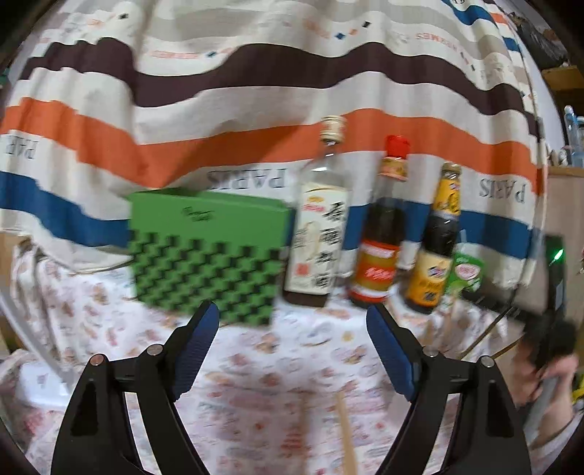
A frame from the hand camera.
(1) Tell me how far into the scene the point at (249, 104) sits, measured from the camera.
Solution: Depth: 24.7 centimetres.
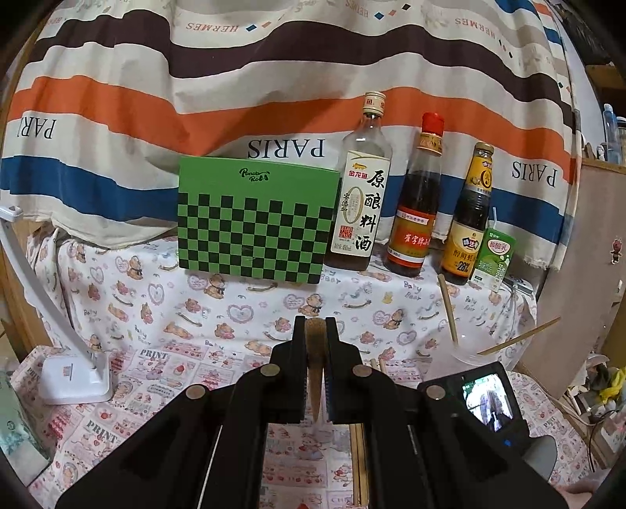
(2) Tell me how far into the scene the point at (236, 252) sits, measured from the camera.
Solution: Depth: 25.9 centimetres.
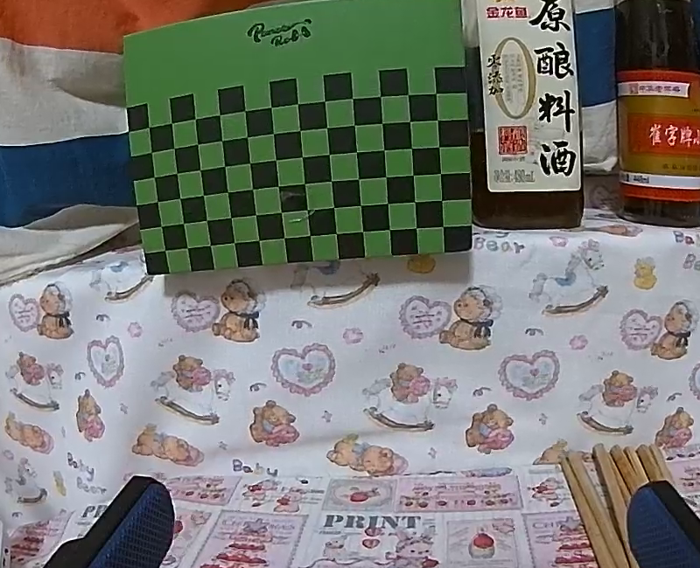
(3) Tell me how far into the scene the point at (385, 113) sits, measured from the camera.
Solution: Depth: 24.7 centimetres.
